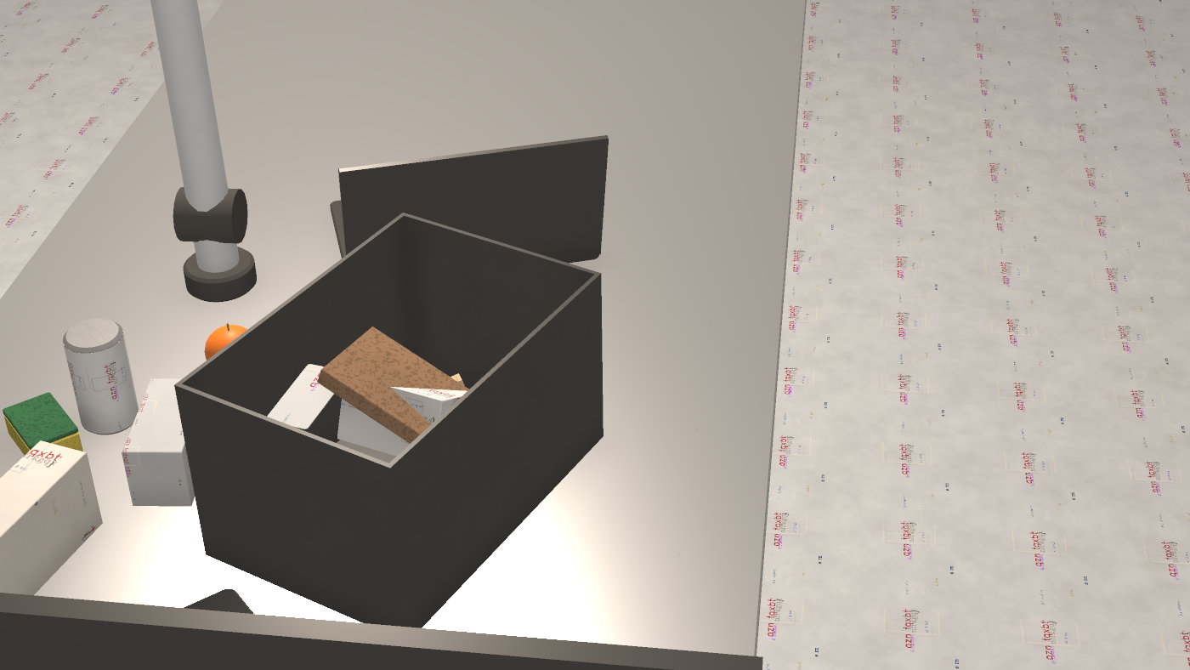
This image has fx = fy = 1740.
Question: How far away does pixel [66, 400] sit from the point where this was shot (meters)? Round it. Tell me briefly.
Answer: Maybe 2.0 m.

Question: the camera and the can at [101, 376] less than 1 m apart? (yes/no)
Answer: no

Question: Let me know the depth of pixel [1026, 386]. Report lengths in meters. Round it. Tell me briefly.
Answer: 3.2 m, roughly.

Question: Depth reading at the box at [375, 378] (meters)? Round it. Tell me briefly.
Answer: Looks like 1.8 m.

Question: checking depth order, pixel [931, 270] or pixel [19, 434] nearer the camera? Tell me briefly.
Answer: Pixel [19, 434] is in front.

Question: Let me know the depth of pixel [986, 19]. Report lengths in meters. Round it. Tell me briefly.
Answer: It's 4.6 m away.

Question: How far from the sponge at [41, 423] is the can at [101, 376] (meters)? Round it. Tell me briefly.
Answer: Roughly 0.1 m.

